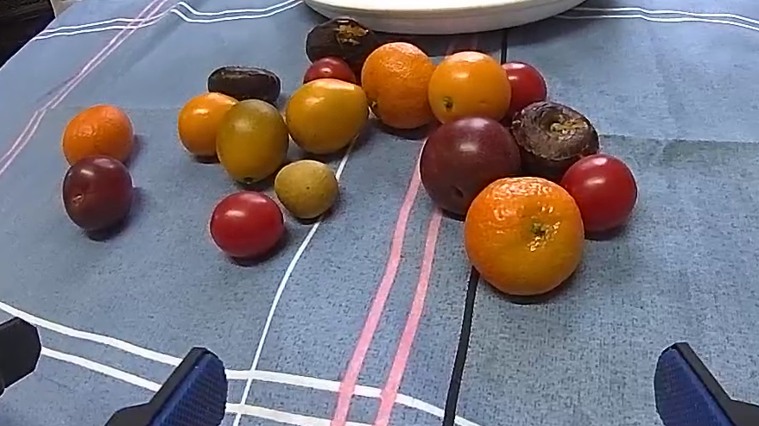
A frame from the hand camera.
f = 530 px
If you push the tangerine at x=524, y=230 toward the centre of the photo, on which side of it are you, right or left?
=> right
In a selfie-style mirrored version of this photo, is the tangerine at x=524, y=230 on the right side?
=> no
